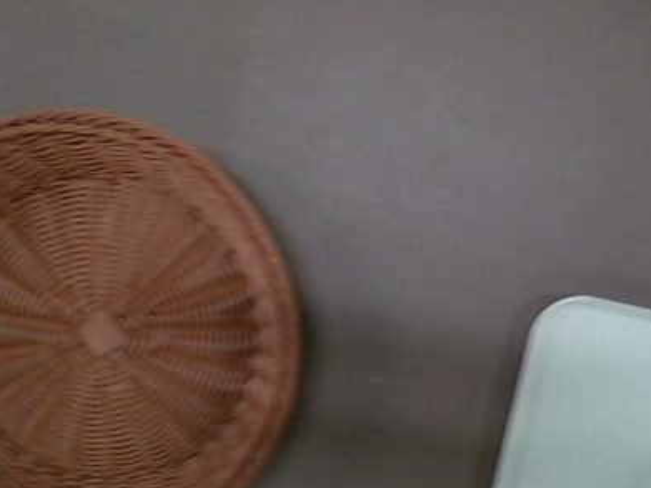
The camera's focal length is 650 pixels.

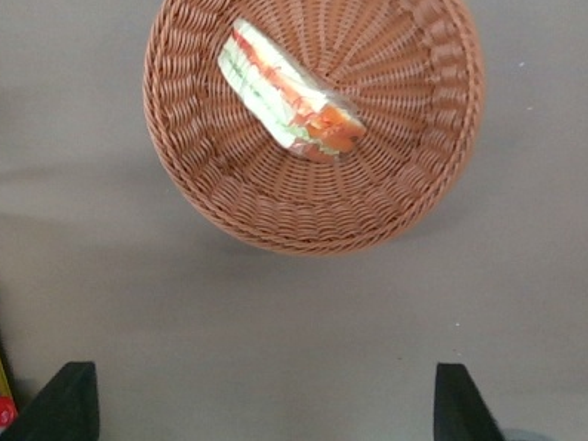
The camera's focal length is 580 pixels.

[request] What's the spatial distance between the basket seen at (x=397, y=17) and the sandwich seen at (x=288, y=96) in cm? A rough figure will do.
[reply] 15
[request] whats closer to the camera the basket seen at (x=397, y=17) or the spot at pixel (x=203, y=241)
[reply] basket seen at (x=397, y=17)
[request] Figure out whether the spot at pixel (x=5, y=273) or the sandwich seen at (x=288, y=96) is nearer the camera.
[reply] sandwich seen at (x=288, y=96)
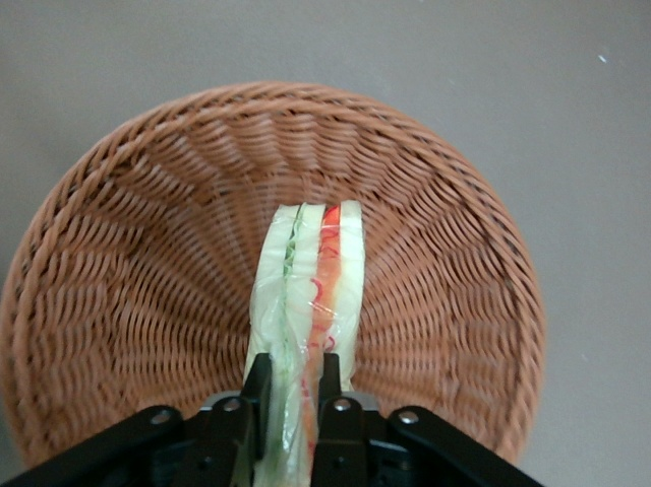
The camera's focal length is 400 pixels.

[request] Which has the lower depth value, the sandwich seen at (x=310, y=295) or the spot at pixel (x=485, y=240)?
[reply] sandwich seen at (x=310, y=295)
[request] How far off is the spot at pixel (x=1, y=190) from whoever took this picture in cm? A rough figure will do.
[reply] 25
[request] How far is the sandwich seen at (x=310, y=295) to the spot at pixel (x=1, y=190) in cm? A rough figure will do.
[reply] 22
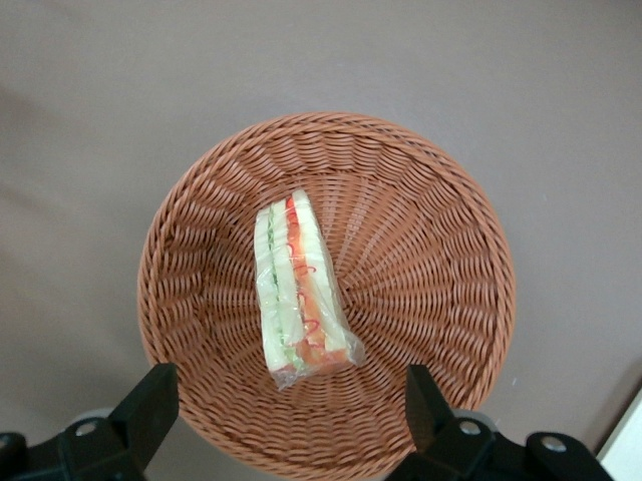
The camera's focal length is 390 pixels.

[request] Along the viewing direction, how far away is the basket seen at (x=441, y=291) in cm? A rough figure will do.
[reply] 34
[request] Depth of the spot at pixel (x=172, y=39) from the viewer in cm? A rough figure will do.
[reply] 33
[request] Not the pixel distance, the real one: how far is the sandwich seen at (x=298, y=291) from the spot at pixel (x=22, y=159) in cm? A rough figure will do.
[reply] 29
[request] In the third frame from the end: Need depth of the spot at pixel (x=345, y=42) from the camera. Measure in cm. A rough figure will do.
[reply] 51
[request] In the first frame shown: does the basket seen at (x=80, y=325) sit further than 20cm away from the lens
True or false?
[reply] True.
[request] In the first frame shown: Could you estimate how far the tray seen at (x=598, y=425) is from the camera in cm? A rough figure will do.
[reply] 44
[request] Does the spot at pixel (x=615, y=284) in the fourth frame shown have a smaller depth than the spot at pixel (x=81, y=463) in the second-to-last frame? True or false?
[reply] False.
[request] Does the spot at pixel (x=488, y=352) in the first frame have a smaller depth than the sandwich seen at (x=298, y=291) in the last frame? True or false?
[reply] False.
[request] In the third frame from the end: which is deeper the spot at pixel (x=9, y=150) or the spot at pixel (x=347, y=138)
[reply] spot at pixel (x=9, y=150)
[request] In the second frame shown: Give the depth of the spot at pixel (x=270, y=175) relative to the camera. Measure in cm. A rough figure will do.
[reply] 55
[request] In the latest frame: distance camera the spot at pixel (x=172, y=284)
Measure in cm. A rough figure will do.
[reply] 32
